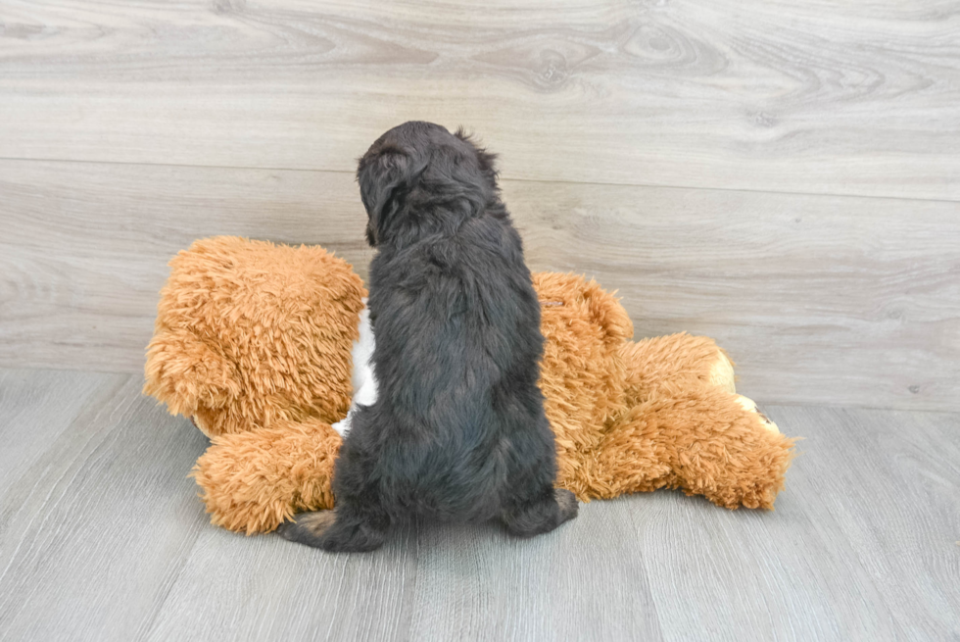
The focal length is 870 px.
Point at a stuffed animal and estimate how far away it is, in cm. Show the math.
Position in the image: (315, 355)
Edge pixels: (149, 355), (791, 443)
Size in the image = √((791 - 149)² + (443 - 355)²) = 648 px
Actual size ≈ 52.1 cm
Distance from the camera = focal length × actual size / size in the image = 870 × 52.1 / 648 = 69.9 cm
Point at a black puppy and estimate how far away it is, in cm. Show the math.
Position in the image: (443, 355)
Edge pixels: (443, 128), (446, 519)
Size in the image = √((446 - 443)² + (519 - 128)²) = 391 px
Actual size ≈ 27.2 cm
Distance from the camera = focal length × actual size / size in the image = 870 × 27.2 / 391 = 60.5 cm
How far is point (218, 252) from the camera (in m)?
0.707
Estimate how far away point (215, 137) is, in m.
0.773
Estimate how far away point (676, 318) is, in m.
0.838
